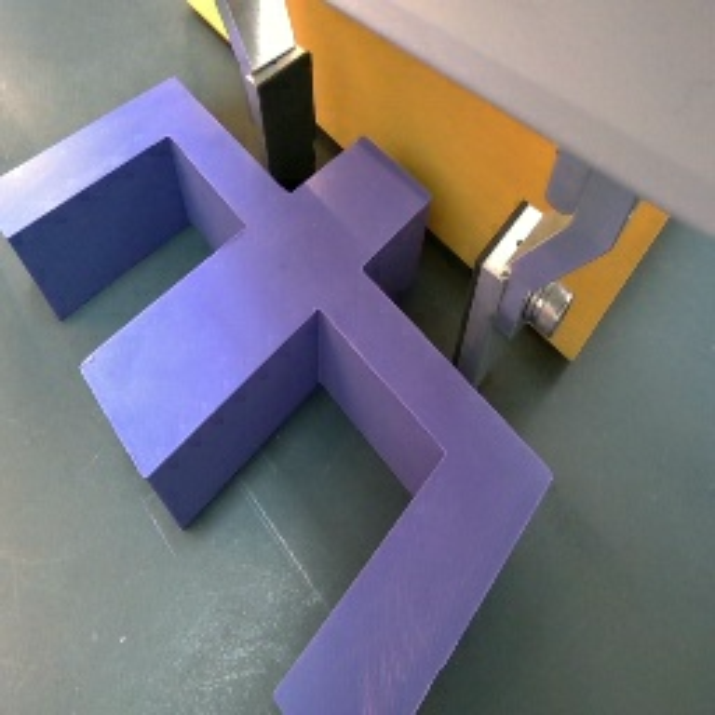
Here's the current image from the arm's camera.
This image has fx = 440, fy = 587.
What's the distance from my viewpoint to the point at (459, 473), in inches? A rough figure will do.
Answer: Roughly 4 inches from the viewpoint.
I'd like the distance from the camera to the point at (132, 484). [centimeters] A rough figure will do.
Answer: The point at (132, 484) sits about 12 centimeters away.
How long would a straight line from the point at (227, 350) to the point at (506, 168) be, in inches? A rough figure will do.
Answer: Just about 4 inches.
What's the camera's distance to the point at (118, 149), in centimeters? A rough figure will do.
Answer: Depth: 14 centimeters.
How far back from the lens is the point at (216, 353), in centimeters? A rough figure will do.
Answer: It's about 11 centimeters away.
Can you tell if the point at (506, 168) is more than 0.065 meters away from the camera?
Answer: yes
